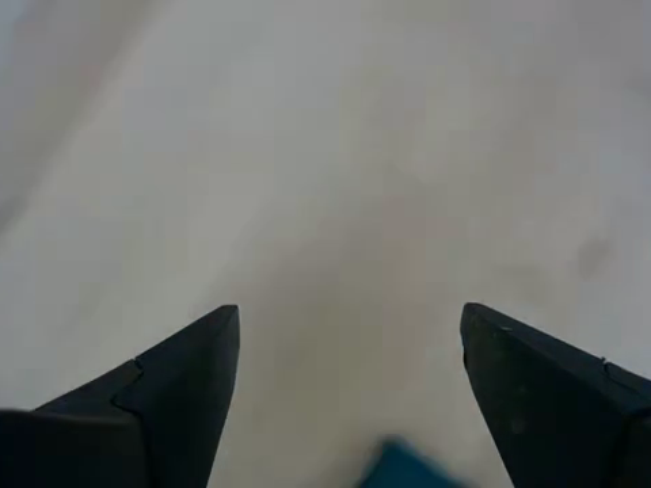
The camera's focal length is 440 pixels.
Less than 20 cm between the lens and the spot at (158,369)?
yes
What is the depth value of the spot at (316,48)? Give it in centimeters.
21 cm
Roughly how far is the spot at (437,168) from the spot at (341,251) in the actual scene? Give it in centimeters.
6 cm
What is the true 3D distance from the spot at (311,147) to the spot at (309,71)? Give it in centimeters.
4 cm
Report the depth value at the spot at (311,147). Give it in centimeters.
20 cm
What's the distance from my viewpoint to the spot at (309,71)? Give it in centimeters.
21 cm
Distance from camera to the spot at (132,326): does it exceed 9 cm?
yes
